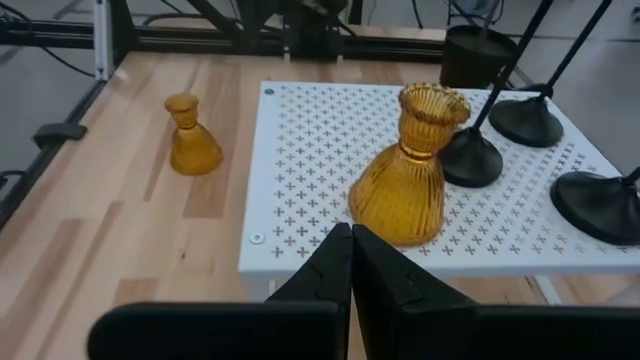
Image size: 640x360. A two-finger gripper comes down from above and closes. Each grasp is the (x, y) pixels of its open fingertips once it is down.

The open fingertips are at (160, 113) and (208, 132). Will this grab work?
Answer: Yes

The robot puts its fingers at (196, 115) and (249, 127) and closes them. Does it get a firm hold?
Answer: No

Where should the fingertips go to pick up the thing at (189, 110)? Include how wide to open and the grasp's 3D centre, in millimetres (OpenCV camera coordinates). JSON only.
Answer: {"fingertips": [[162, 137], [213, 108]], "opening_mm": 78, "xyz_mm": [-164, -75, 401]}

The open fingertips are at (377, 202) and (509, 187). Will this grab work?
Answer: No

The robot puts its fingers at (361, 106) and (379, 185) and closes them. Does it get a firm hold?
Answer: No

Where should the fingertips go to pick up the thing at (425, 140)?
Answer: [[365, 136], [468, 172]]

